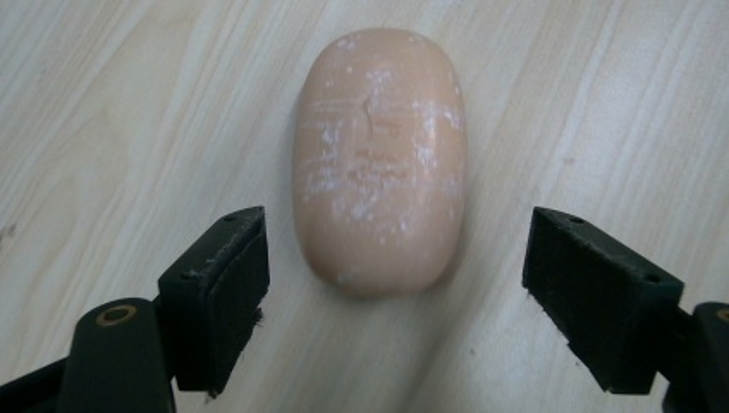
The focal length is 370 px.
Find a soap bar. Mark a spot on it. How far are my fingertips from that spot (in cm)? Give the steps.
Where the fingertips would meet: at (396, 231), depth ≈ 11.4 cm
Soap bar: at (379, 181), depth ≈ 11.4 cm
Ahead = object depth - fingertip depth = 11.4 - 11.4 = 0.0 cm
Right of the fingertips ≈ -0.5 cm
Down from the fingertips ≈ -1.5 cm
Straight-line distance = √(ahead² + right² + down²) = √(0.0² + (-0.5)² + (-1.5)²) = 1.6 cm
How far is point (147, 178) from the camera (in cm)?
14.8
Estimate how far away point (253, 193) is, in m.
0.145
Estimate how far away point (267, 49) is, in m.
0.152
